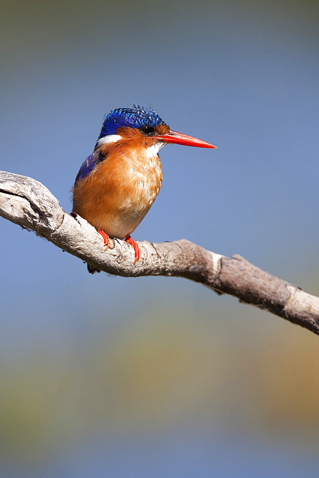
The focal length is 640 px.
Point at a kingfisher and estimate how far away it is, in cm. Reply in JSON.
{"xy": [124, 172], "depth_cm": 30.3}
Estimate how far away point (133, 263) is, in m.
0.28
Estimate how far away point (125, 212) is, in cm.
30.5
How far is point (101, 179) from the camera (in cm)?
30.1
